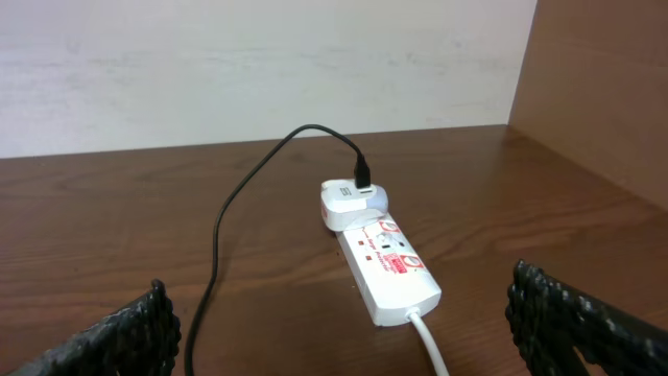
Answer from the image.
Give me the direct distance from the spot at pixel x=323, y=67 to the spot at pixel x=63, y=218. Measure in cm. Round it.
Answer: around 43 cm
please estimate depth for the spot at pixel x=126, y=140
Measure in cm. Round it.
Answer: around 56 cm
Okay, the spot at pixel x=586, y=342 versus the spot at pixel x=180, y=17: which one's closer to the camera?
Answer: the spot at pixel x=586, y=342
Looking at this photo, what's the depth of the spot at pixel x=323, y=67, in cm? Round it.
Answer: around 57 cm
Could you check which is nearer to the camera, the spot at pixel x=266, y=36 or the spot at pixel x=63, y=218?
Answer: the spot at pixel x=63, y=218
